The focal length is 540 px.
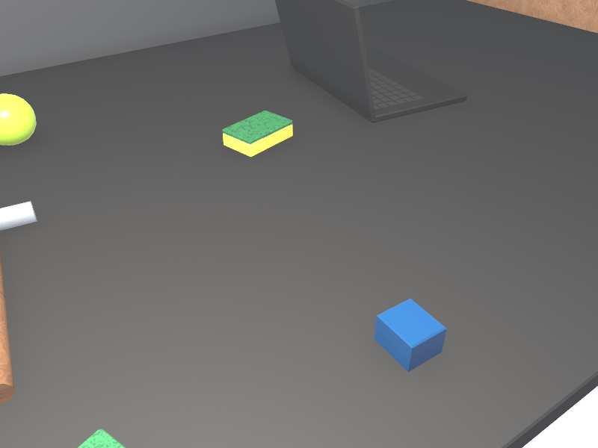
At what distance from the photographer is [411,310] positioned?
0.51 metres

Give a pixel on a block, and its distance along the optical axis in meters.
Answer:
(410,334), 0.484 meters

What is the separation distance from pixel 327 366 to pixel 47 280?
32.8 cm

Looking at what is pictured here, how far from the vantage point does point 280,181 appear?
0.77 meters

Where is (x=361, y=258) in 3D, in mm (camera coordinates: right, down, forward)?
(72, 40, 627)

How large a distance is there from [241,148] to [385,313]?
41.9cm

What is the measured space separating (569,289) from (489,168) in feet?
0.86

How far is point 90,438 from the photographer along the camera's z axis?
15.56 inches

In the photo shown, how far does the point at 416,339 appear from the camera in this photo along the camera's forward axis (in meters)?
0.48

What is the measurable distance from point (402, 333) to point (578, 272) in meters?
0.25

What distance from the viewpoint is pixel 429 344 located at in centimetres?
48.8

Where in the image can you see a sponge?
[257, 133]

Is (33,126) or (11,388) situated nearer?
(11,388)

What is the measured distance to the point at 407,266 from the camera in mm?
615

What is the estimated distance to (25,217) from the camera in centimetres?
67.5

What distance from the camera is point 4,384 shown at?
458 millimetres

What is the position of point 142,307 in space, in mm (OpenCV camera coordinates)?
(-163, 87, 564)

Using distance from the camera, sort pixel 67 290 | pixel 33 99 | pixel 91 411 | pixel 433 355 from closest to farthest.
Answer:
pixel 91 411, pixel 433 355, pixel 67 290, pixel 33 99

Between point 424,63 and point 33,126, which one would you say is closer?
point 33,126
